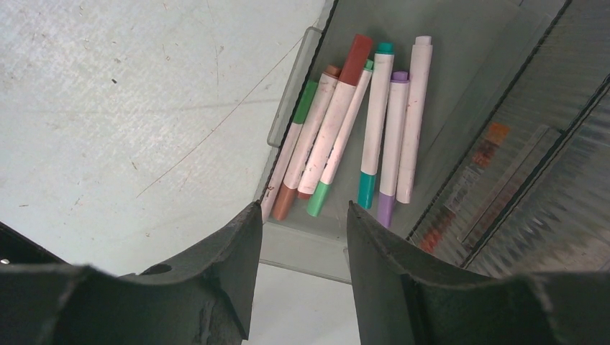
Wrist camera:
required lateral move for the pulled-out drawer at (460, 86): right
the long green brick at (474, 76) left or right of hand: no long green brick in this image
